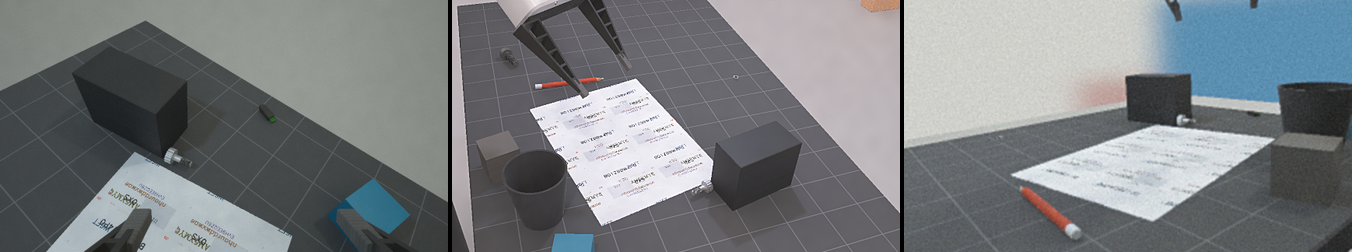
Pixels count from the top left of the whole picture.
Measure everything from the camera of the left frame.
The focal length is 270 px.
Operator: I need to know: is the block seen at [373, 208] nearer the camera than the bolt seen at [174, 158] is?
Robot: yes
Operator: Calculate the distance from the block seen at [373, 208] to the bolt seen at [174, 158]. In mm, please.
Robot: 221
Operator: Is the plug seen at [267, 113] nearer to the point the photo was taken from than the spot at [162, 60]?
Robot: yes
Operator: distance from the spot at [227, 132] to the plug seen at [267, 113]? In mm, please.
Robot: 67
